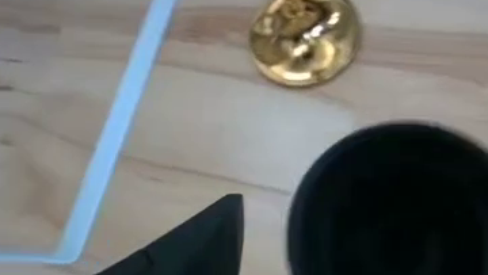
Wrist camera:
From the hand camera's perspective, the gold holder at (x=307, y=27) is offset from the gripper centerline by 2.6 centimetres up.
Along the gripper's pointing direction, the gold holder at (x=307, y=27) lies ahead of the fingertips by 16.5 centimetres.
